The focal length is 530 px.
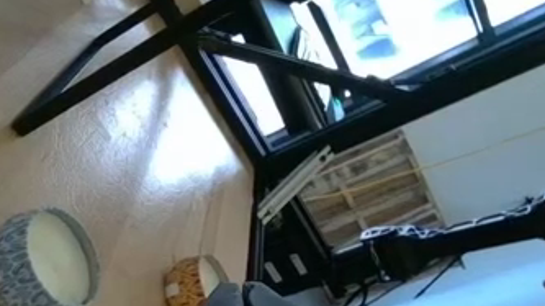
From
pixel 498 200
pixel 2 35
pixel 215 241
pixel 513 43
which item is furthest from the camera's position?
pixel 498 200

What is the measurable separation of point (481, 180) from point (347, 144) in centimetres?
231.5

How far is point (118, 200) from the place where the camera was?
0.406m

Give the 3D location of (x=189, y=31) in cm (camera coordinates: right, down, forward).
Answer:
(-4.7, -6.6, 29.5)

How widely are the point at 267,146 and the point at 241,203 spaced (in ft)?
0.557

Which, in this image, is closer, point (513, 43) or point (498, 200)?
point (513, 43)

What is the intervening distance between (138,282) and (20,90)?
0.529 ft

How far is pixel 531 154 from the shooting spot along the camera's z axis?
279.2 centimetres

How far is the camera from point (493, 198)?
2.929 meters

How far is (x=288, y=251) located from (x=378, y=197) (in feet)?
7.628

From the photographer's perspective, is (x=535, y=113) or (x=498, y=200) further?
(x=498, y=200)

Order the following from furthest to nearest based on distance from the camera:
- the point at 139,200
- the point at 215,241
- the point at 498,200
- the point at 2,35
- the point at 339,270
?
the point at 498,200, the point at 339,270, the point at 215,241, the point at 139,200, the point at 2,35

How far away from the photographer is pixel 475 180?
9.471 ft

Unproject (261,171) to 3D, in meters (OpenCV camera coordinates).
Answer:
(-0.020, 0.029, 0.811)

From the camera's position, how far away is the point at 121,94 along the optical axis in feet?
1.625

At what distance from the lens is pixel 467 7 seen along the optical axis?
310.0 cm

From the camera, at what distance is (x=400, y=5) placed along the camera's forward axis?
10.261 feet

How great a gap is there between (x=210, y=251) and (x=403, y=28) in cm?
287.0

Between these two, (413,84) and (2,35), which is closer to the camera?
(2,35)

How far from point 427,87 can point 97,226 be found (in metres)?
0.503

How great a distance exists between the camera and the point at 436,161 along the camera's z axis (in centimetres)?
285.9

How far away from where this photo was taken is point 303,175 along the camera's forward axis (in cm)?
77.0

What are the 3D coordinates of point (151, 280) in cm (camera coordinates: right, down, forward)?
(-9.5, 10.0, 39.9)
